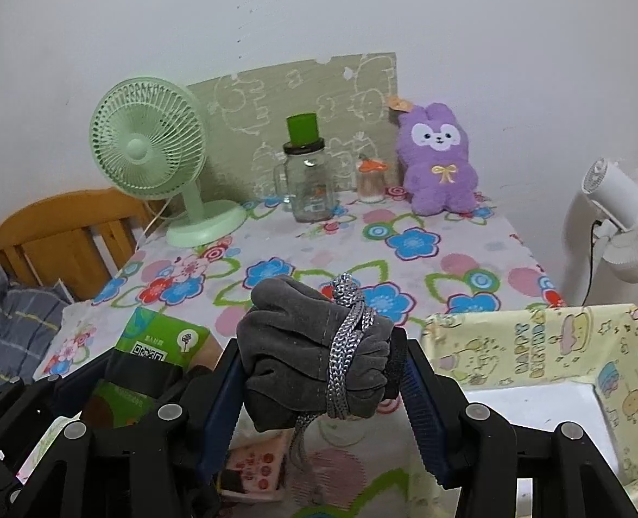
Along the camera's viewing axis, the point at column 420, row 194 is 21.5 inches out.
By my estimate, the point at column 363, row 18 is 20.1 inches from the camera.
The range from the camera to the point at column 134, row 390 is 4.9 inches.
distance from the point at column 383, row 285 to the point at column 65, row 310 is roughly 30.4 inches
Between the point at column 491, row 239 and the point at column 283, row 207, the one that comes first in depth is the point at column 491, row 239.
